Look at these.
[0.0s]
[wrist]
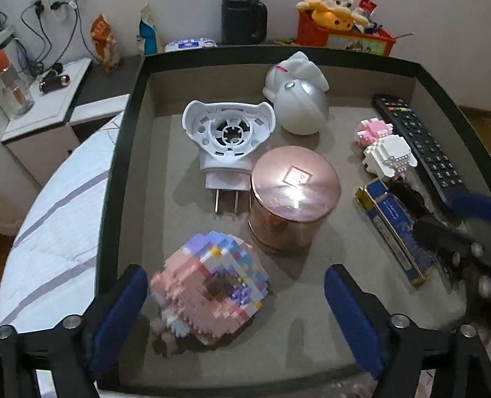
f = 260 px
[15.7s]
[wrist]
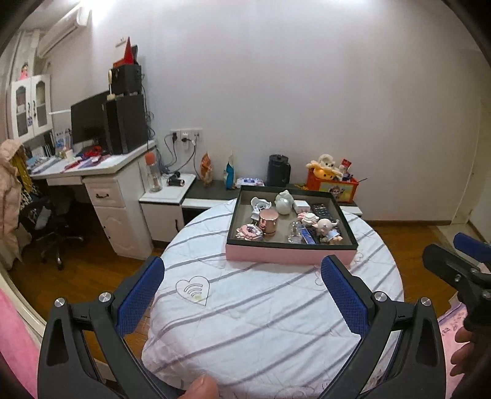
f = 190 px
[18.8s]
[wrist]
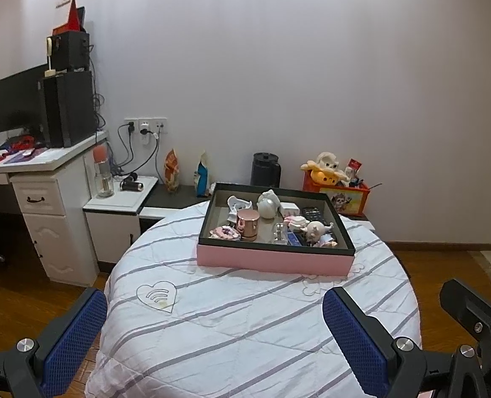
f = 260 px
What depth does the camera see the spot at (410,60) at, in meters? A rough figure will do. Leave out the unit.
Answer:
1.18
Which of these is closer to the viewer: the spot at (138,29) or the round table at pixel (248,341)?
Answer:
round table at pixel (248,341)
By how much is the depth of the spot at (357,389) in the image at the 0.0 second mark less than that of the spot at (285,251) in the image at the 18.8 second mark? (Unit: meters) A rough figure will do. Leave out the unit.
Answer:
0.31
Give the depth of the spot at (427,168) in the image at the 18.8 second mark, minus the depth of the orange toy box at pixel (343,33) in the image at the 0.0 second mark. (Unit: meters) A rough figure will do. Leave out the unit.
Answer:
0.76
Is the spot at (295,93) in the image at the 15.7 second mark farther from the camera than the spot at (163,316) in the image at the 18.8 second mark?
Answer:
yes
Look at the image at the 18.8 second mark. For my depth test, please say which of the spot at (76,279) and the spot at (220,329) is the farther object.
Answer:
spot at (76,279)
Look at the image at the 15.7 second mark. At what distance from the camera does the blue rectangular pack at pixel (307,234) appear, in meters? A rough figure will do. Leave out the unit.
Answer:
0.43
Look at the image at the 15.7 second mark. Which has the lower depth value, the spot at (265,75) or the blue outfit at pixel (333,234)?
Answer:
blue outfit at pixel (333,234)
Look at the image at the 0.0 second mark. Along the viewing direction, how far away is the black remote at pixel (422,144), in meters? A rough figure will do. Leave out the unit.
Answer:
0.20
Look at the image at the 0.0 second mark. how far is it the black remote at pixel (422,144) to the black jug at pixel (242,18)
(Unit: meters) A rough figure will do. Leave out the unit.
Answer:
0.77
